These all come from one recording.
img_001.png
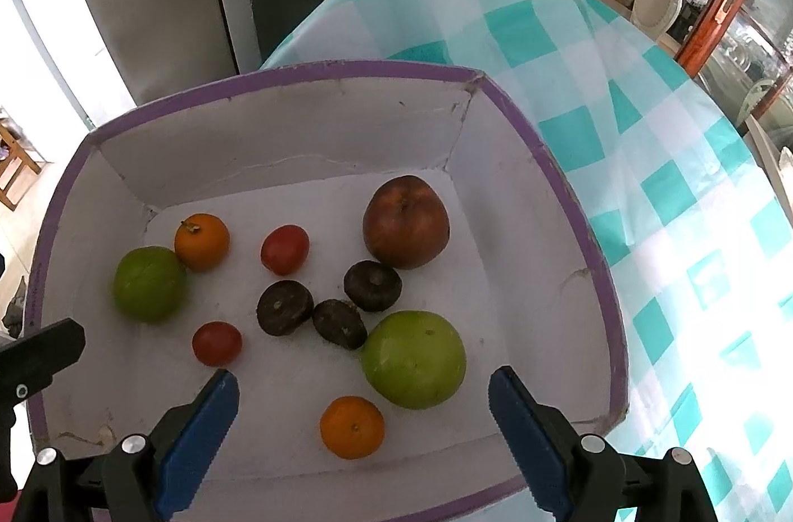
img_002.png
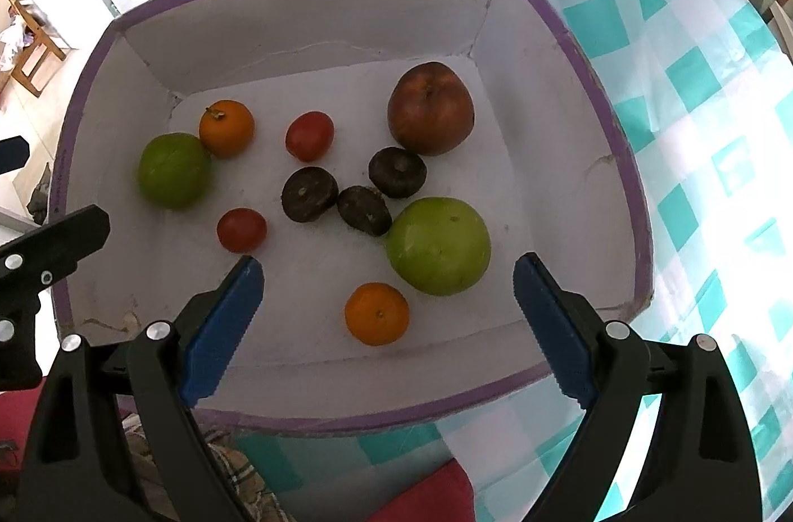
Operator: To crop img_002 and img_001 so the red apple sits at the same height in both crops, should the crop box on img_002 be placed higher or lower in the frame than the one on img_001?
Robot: higher
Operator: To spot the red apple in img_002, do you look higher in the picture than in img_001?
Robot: yes
